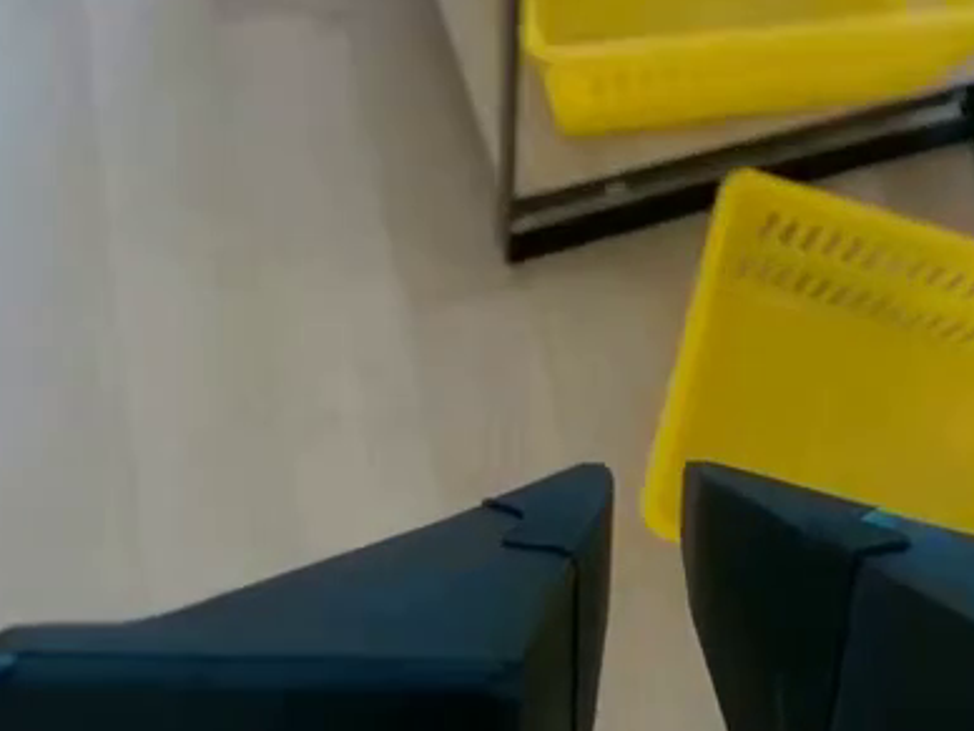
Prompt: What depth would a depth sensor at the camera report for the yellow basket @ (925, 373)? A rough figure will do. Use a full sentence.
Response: The depth of the yellow basket @ (925, 373) is 0.31 meters.

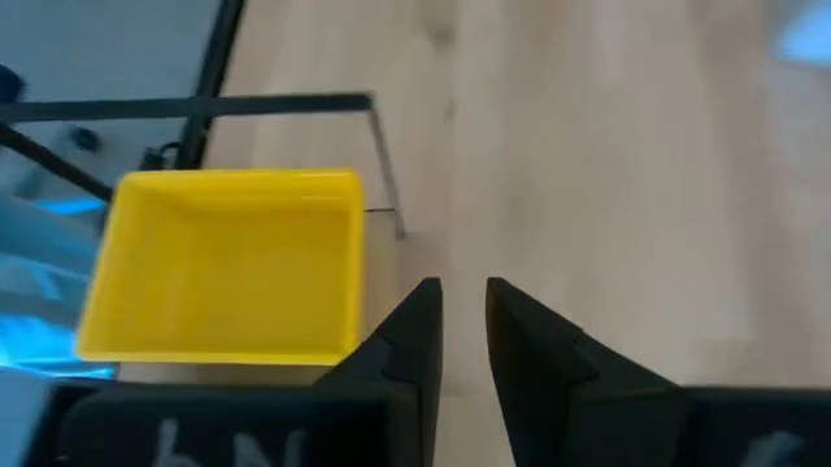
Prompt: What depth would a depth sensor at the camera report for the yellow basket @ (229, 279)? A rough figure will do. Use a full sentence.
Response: The depth of the yellow basket is 0.29 meters.

